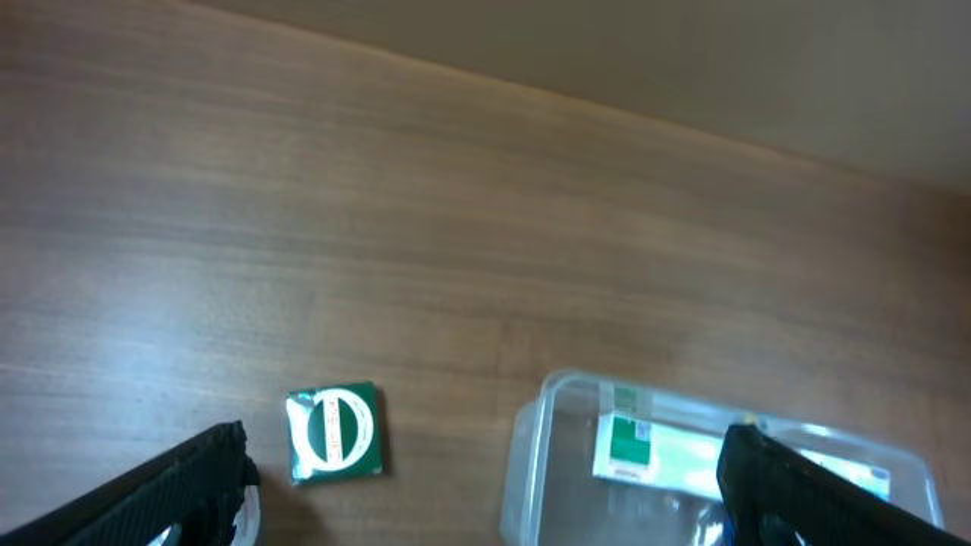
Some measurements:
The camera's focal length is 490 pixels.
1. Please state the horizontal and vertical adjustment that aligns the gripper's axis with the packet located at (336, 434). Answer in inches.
In the gripper's frame, pointing the fingers straight at the packet located at (336, 434) calls for a shift of 4.2 inches left and 7.3 inches down.
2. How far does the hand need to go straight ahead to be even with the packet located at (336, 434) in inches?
The along-axis distance from the fingertips to the packet located at (336, 434) works out to 7.6 inches.
